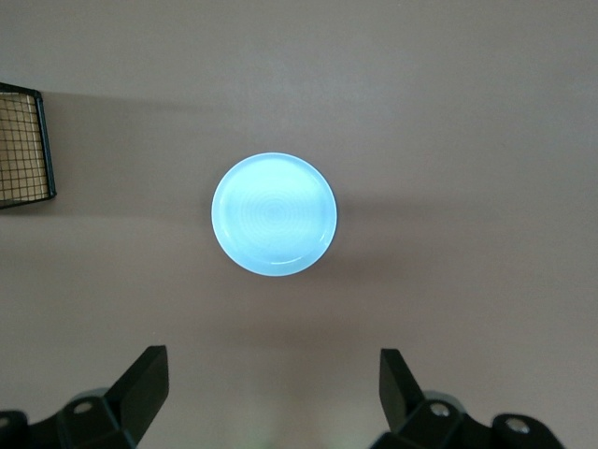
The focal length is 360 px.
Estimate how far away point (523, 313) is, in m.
0.574
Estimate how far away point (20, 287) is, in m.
0.592
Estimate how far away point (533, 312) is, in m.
0.573
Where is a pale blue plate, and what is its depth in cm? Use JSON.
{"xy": [273, 213], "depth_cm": 55.1}
